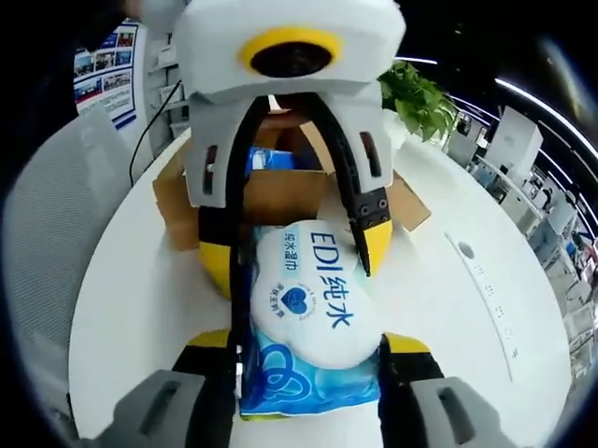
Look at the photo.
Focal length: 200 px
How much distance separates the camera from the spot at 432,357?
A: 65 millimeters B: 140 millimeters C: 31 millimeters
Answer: A
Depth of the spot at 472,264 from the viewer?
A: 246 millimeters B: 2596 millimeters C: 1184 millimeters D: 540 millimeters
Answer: A
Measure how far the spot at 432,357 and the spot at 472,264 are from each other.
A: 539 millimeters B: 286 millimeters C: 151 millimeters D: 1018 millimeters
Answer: B
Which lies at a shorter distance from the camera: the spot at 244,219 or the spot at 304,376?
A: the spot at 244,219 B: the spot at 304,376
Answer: B
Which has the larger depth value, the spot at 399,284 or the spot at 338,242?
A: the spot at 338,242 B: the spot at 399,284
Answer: B
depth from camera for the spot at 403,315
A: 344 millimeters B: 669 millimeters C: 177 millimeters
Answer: C
